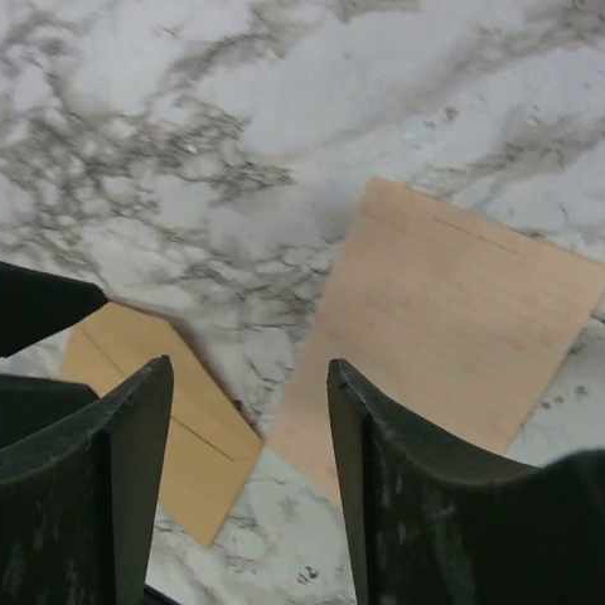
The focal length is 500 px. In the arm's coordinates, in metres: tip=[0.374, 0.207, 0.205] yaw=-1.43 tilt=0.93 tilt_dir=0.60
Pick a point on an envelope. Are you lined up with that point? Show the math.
Envelope: at (212, 446)
Spot straight below the gripper: (415, 317)
Error right in the picture ≈ -0.164 m
Error up in the picture ≈ -0.110 m
Picture right, in the arm's axes = (cos(yaw), sin(yaw)) = (cos(-1.43), sin(-1.43)) = (0.140, -0.990)
Picture up, in the arm's axes = (-sin(yaw), cos(yaw)) = (0.990, 0.140)
Move = error right * picture right + error up * picture up = -0.164 * (0.140, -0.990) + (-0.110) * (0.990, 0.140) = (-0.132, 0.147) m
Target = tip + move = (0.374, 0.207) + (-0.132, 0.147) = (0.242, 0.354) m
Length of the move = sqrt((-0.132)^2 + 0.147^2) = 0.198 m
Lined up (within 0.02 m)? 0.198 >= 0.02, so no
